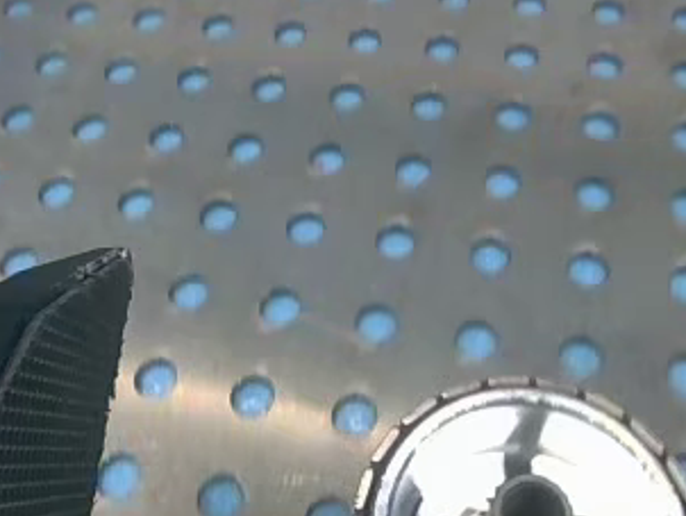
* **estimated depth of the surface at 312,121:** 23.7 centimetres.
* **the surface at 655,308 z-depth:** 20.2 centimetres.
* **closer one (the surface at 391,501, the surface at 114,298):** The surface at 114,298.
* **camera range to the surface at 198,171:** 23.0 centimetres.
* **nearer to lens (the surface at 394,476 / the surface at 5,82):** The surface at 394,476.
